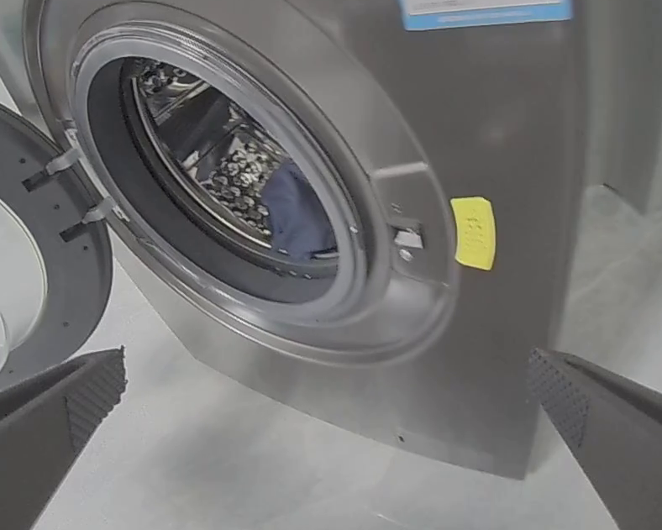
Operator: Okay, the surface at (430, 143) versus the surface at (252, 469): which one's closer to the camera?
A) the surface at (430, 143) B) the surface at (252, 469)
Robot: A
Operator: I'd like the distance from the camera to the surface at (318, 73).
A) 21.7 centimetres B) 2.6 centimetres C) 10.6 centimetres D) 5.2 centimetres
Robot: A
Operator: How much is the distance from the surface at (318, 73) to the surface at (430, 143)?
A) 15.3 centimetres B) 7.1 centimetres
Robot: B
